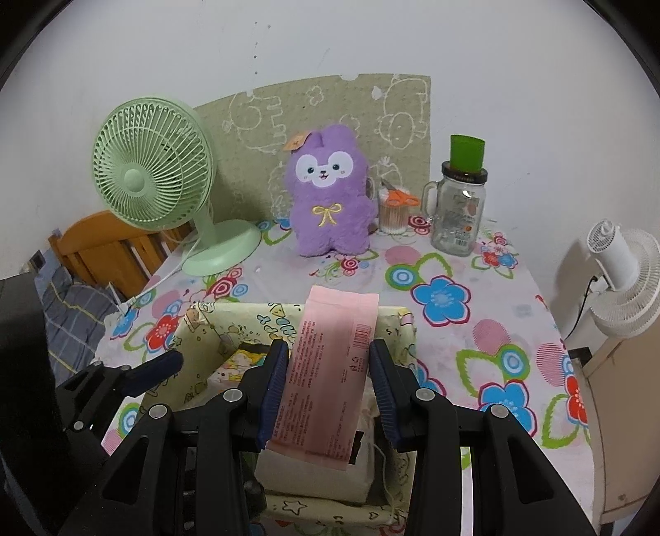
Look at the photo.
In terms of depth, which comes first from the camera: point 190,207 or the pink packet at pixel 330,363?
the pink packet at pixel 330,363
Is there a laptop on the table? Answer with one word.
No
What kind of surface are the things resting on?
A table with a floral tablecloth
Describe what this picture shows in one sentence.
A black gripper holds a pink packet over a fabric-lined basket on a flowery tablecloth, with a green fan, a purple plush toy and a glass jar with a green top behind it.
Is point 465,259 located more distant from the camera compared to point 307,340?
yep
